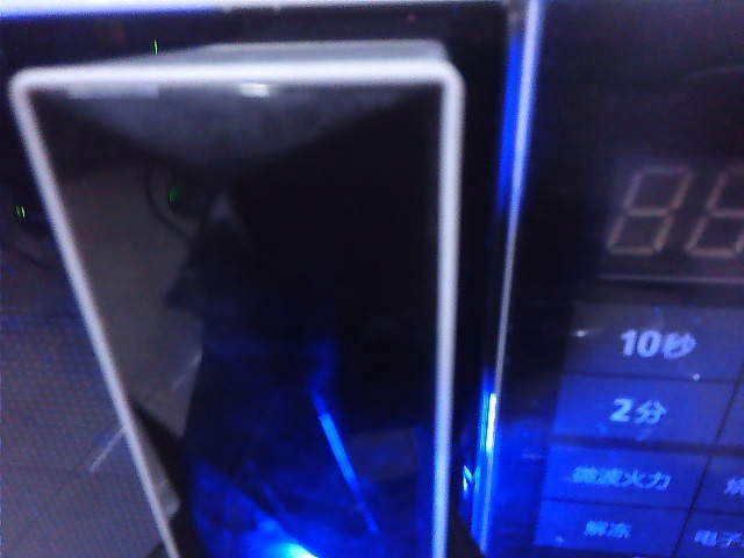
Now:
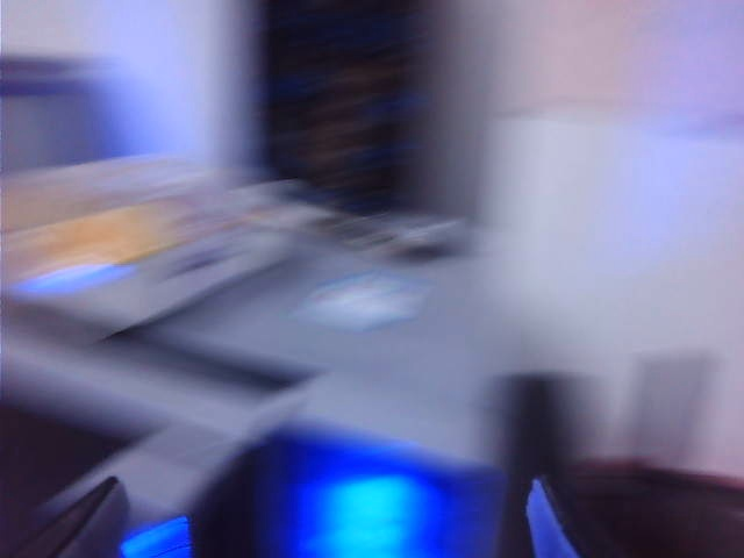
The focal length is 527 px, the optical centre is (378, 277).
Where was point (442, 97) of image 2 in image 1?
out of view
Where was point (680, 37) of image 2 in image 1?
out of view
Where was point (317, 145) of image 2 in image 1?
out of view
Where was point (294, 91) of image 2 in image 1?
out of view
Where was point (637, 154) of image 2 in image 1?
out of view
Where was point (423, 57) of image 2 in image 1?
out of view
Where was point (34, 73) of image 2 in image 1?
out of view
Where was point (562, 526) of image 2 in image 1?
on the gripper
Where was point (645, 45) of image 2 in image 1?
out of view
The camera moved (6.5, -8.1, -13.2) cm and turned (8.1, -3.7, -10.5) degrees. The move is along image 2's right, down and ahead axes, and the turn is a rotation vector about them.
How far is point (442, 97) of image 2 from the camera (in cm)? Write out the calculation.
Same point in image 1: out of view, so can't triangulate
Depth ≈ 72.1 cm
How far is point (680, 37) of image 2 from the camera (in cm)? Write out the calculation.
Same point in image 1: out of view, so can't triangulate
Depth ≈ 48.1 cm
